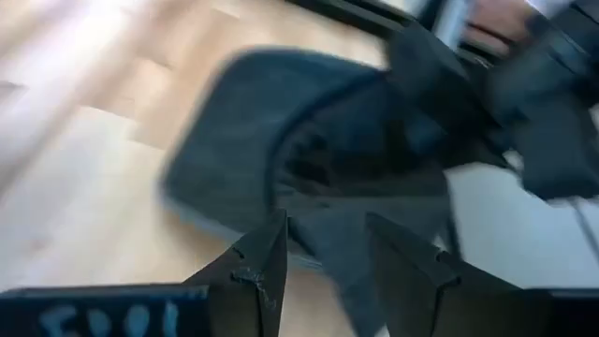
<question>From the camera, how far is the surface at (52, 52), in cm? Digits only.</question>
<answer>26.1</answer>
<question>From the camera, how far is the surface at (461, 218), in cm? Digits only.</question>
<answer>29.3</answer>
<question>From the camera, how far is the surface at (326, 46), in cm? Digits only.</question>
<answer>40.3</answer>
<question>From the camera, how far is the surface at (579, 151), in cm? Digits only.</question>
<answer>15.7</answer>
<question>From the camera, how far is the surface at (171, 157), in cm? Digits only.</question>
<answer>23.5</answer>
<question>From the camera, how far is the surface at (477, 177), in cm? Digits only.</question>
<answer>33.5</answer>
